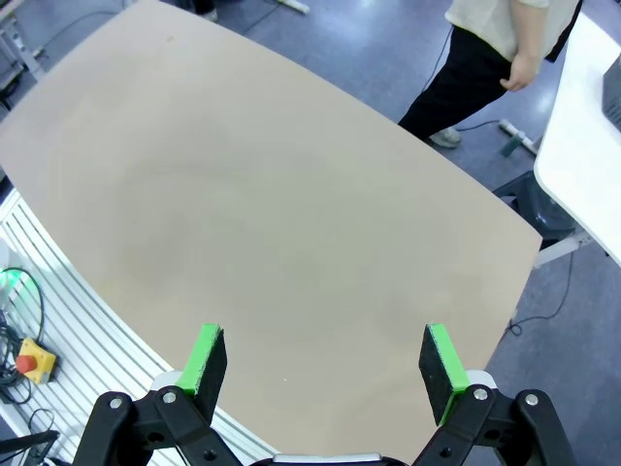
Under 2400 millimeters from the camera, point (x=610, y=320)? Yes
Measure point (x=229, y=42) to point (x=48, y=95), straight line. In mm, please. Digits only. 478
Depth check: is point (x=275, y=43) in front of point (x=48, y=95) from the camera's point of view? No
